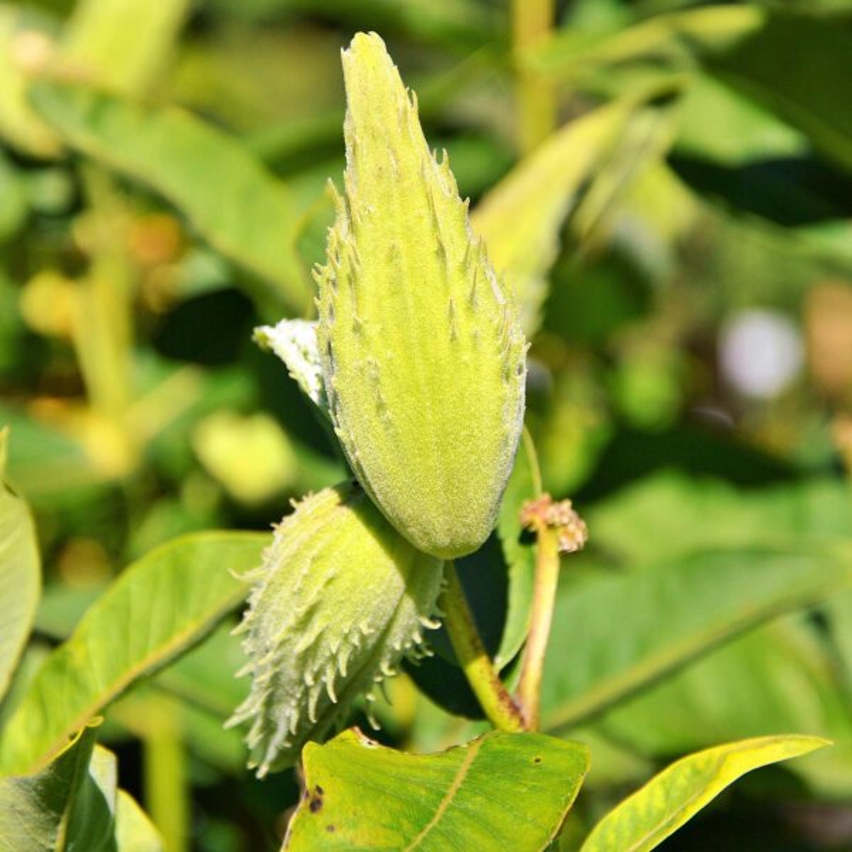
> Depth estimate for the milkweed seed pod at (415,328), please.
34.8 cm.
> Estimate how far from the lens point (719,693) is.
58.9 cm.
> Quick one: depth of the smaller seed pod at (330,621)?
36.1 cm.
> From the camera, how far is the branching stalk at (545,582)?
39.3 cm.
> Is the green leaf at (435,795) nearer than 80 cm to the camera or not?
Yes.
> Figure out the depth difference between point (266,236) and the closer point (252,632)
20.0 cm.
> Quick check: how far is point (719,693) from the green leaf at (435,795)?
24.6 cm.
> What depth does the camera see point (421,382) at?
35.0 cm.
